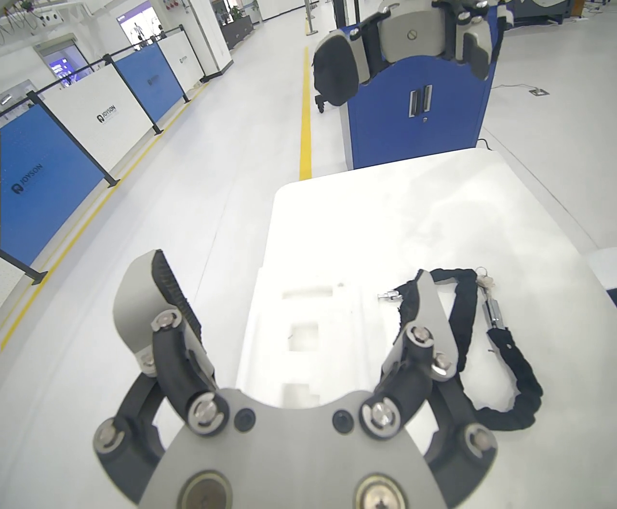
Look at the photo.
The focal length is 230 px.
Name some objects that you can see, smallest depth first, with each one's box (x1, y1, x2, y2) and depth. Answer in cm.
blue metal cabinet: [341, 56, 495, 169]; 98.0 cm
white barrier panel: [45, 66, 152, 171]; 272.8 cm
blue barrier panel: [116, 44, 183, 121]; 351.6 cm
white barrier panel: [159, 31, 204, 92]; 423.6 cm

